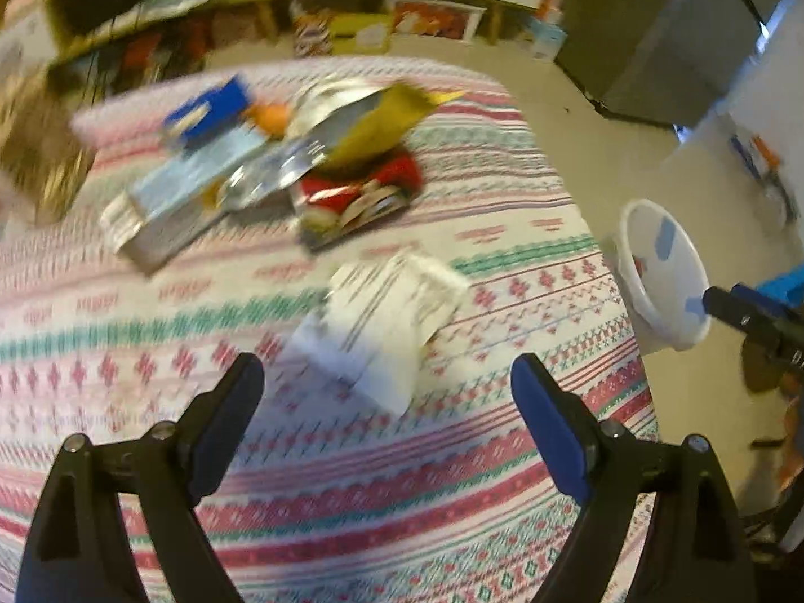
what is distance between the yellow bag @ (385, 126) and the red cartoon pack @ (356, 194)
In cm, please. 4.3 cm
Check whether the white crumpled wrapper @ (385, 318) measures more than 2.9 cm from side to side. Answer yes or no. yes
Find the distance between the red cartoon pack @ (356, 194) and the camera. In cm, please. 18.8 cm
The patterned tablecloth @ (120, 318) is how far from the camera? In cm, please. 17.5 cm
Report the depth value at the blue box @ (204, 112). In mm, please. 171 mm
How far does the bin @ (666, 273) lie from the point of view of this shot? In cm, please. 36.8 cm
